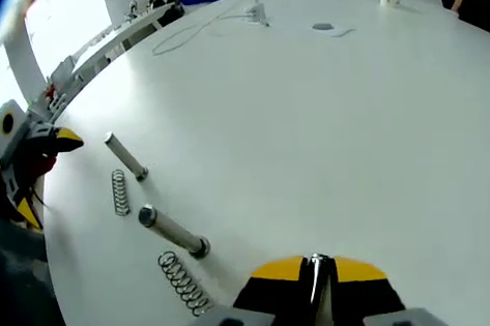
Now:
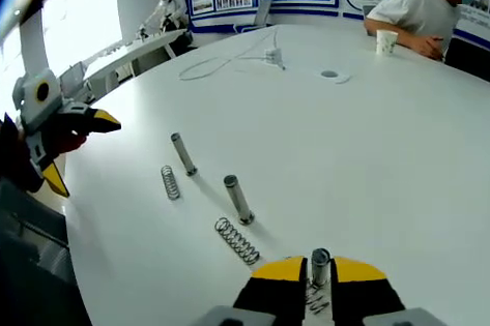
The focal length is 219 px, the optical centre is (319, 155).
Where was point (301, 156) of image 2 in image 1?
[278, 143]
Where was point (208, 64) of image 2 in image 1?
[185, 33]
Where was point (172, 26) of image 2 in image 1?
[160, 2]
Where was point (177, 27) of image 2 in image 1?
[165, 2]
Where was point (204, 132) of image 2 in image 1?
[162, 118]
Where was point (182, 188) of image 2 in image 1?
[133, 199]
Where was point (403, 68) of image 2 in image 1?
[413, 21]
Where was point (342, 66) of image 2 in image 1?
[339, 19]
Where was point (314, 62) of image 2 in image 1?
[306, 16]
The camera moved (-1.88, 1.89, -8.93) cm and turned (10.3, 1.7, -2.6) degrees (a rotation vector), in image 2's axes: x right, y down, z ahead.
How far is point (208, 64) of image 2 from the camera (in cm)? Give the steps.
Same point in image 1: (185, 33)
Lens distortion: too large to triangulate
Depth ≈ 55.7 cm
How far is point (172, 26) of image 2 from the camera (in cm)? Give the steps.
Same point in image 1: (160, 2)
Lens distortion: too large to triangulate
Depth ≈ 181.9 cm
